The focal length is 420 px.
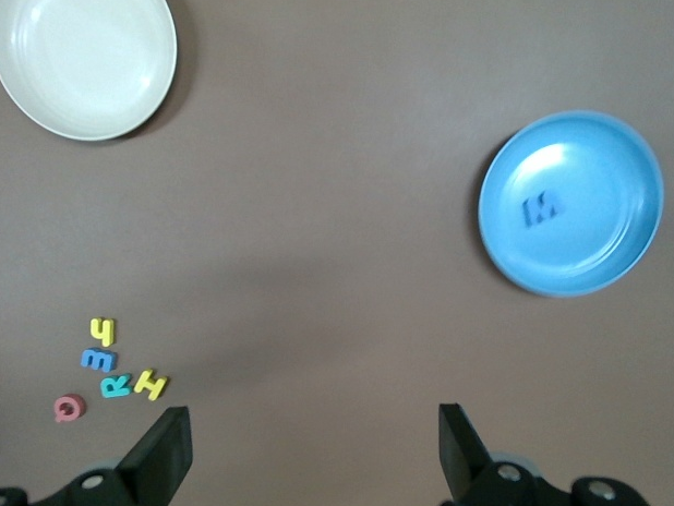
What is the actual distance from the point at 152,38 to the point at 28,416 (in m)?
0.49

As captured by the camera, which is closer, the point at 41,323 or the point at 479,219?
the point at 479,219

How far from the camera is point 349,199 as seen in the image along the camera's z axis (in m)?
0.48

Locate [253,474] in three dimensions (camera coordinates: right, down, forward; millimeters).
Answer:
(-107, 285, 537)

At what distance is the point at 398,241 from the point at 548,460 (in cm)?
33.9

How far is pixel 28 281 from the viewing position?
1.674 ft

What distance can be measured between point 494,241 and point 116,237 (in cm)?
43.8

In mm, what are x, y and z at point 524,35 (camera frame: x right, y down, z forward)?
(202, -236, 452)

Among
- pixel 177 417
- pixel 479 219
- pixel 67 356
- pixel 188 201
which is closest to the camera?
pixel 177 417

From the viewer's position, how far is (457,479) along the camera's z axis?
0.12 m

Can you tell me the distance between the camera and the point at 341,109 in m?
0.47

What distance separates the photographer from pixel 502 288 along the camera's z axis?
19.31 inches

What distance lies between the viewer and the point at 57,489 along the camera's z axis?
0.55 metres

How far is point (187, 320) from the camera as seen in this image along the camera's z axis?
510 millimetres

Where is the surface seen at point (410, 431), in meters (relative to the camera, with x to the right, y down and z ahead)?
(0.092, 0.223, 0.521)

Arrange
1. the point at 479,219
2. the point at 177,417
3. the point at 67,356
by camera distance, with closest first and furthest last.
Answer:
the point at 177,417 → the point at 479,219 → the point at 67,356

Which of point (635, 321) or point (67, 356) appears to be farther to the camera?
point (67, 356)

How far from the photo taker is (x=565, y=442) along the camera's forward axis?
20.28 inches

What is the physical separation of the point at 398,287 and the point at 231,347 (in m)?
0.21

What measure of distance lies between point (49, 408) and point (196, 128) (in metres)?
0.40

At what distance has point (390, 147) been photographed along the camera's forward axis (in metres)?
0.47

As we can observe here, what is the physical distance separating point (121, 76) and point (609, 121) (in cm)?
53.0

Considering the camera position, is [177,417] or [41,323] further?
[41,323]
